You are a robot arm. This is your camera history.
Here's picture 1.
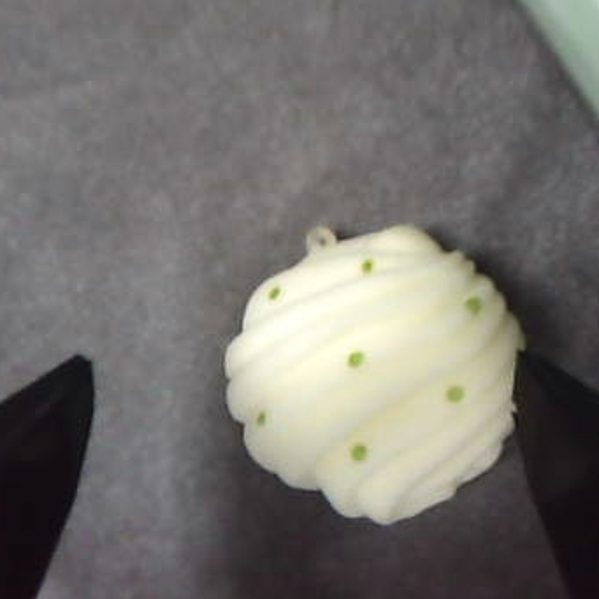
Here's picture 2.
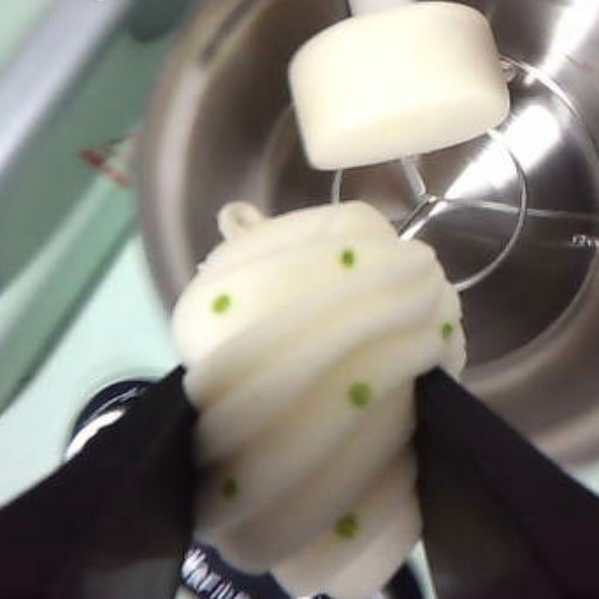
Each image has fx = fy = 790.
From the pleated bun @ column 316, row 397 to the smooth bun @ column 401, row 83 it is 127 mm.
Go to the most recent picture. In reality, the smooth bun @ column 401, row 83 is 42 mm wide.
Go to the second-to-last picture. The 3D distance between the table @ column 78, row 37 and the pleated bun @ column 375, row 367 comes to 101 mm.
